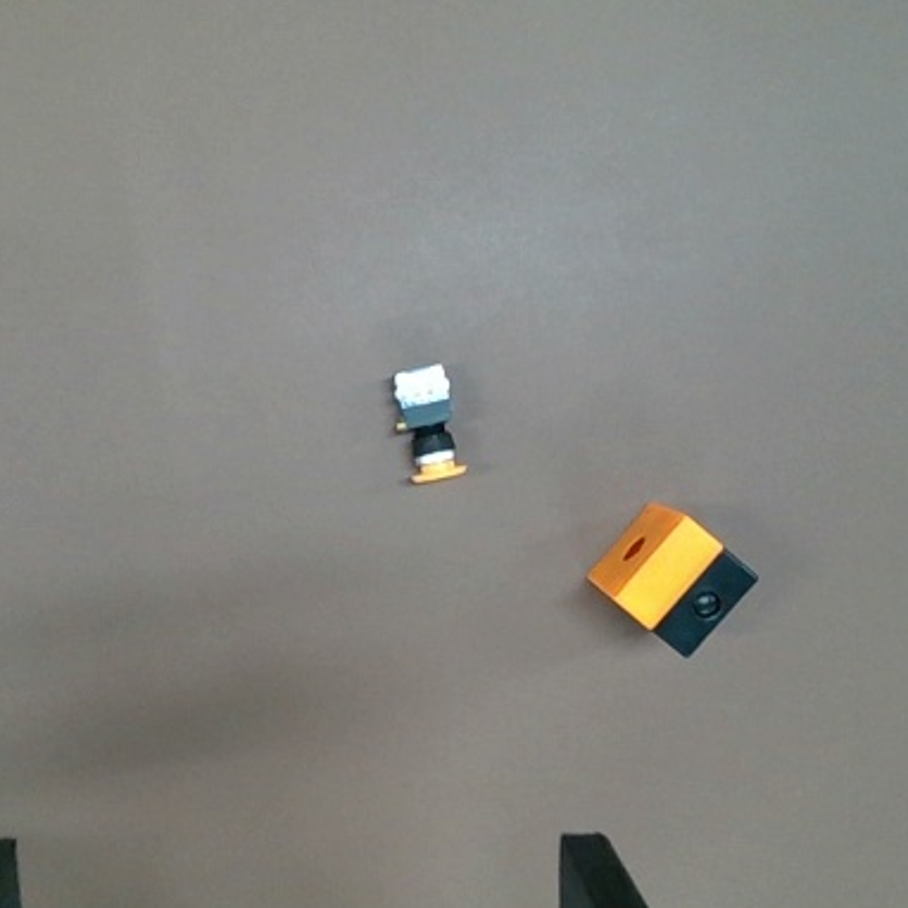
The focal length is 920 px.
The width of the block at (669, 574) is 9 centimetres.
